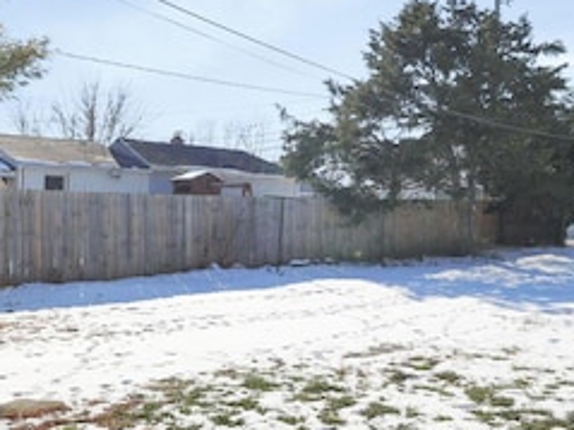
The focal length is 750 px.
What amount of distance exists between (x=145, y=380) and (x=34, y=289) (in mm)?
6562

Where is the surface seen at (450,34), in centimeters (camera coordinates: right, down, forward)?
(416, -459, 1877)

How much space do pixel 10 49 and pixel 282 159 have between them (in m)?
9.96

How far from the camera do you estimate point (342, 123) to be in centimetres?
1856

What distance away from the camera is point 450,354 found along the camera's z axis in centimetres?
706

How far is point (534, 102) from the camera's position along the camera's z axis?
1903cm

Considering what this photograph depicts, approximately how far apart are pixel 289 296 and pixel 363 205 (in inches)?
268

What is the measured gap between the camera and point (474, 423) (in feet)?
15.5

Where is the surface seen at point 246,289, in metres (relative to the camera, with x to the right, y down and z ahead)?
(-0.66, 1.20, 12.41)

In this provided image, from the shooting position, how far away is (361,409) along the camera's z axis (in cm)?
502

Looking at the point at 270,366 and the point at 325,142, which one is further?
the point at 325,142

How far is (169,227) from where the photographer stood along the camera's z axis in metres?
14.5

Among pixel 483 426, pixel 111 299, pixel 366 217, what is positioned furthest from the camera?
pixel 366 217

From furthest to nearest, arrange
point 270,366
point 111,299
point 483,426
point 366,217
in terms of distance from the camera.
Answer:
1. point 366,217
2. point 111,299
3. point 270,366
4. point 483,426

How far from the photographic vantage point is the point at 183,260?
1471 cm

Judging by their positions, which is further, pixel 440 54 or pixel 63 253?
pixel 440 54

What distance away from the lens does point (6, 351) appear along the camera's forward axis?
23.0 ft

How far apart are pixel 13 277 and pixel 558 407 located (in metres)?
9.20

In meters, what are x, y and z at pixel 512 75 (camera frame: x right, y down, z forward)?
(5.68, -3.51, 18.58)

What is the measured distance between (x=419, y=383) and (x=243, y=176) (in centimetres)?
3028

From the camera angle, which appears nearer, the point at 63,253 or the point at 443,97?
the point at 63,253

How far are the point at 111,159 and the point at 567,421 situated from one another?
29956 millimetres

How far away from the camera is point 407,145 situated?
18.1 meters
